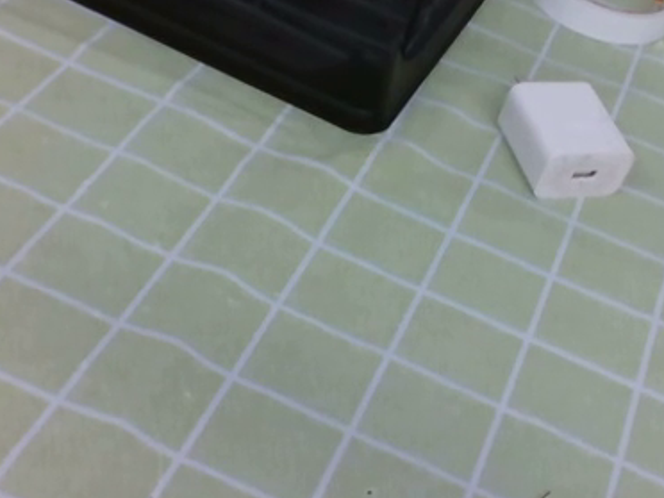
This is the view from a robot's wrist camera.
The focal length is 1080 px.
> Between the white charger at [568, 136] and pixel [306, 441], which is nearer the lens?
pixel [306, 441]
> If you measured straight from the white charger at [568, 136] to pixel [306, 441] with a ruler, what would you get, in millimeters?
approx. 202 mm
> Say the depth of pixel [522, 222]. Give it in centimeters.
approx. 49.2 cm
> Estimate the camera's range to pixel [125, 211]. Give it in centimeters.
approx. 44.8 cm
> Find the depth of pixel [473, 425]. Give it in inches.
approx. 16.1 in
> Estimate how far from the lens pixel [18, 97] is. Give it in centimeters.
approx. 48.2 cm
